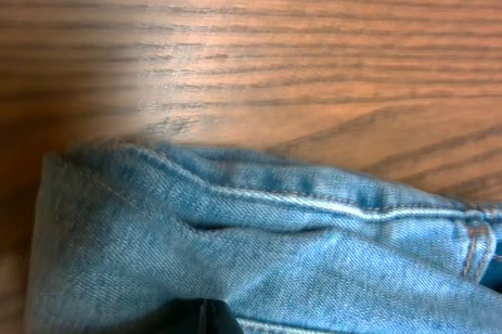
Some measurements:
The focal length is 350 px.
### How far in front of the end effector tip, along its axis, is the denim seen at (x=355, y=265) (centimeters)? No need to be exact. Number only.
3

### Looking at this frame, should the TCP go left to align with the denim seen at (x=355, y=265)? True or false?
false

